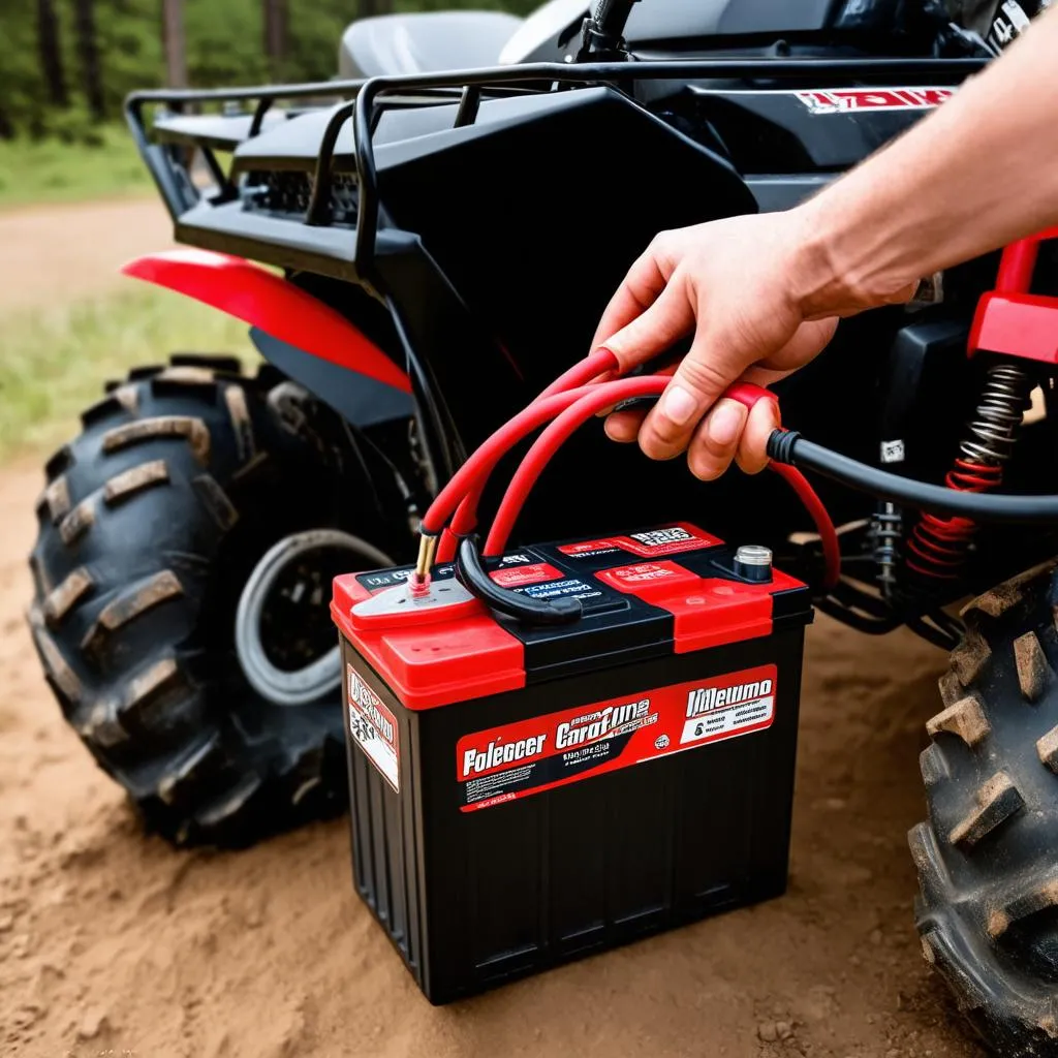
1. the depth at the red shock spring @ column 973, row 471?
A. 2.01 meters
B. 1.41 meters
B
